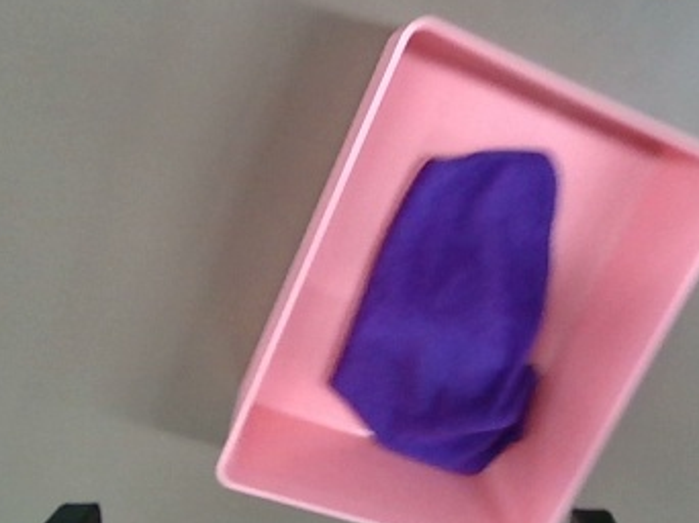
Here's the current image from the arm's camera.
The maximum extent of the cloth is roughly 25.0 cm.
From the image, the width of the cloth is estimated at 13.4 cm.
Going straight from the cloth seen at (436,372) to the pink bin seen at (648,199) covers 20.4 cm.
